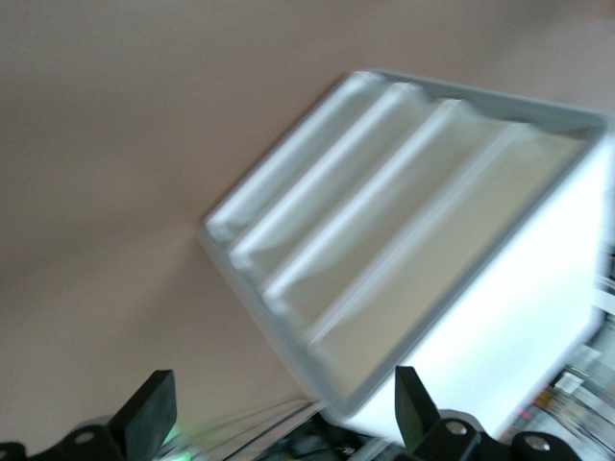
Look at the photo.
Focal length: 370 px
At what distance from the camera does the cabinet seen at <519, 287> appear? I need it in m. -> That's 0.299 m.
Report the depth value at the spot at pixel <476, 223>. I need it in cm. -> Maybe 27.9 cm.
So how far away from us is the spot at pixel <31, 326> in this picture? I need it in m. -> Roughly 0.385 m.
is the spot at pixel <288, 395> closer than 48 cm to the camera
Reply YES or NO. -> NO
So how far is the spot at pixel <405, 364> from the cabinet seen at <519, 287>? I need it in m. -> About 0.122 m.
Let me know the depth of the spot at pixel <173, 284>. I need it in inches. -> Depth: 17.9 in.
